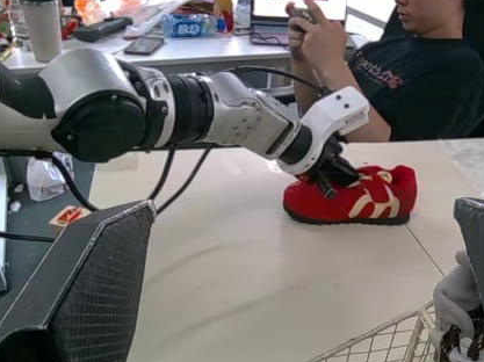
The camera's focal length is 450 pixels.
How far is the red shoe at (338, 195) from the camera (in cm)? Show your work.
Actual span ≈ 15.7 cm
Edge pixels: (284, 195), (416, 195)
Span in pixels = 416 - 284 = 132 px
Depth = focal length · actual span / span in pixels = 450 · 15.7 / 132 = 53.5 cm
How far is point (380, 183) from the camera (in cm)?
53.4
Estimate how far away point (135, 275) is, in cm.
9.0
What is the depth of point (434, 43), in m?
0.972
